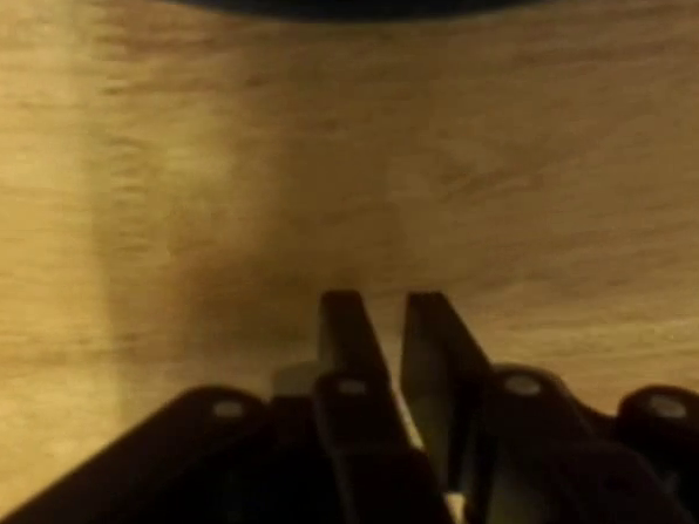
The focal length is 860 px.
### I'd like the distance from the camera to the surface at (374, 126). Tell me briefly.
Roughly 166 mm.

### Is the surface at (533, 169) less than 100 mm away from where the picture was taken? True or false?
False

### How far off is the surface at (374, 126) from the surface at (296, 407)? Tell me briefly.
Around 61 mm, point to point.

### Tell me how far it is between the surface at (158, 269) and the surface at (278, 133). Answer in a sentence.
The distance is about 38 mm.

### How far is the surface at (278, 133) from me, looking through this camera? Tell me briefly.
Looks like 164 mm.

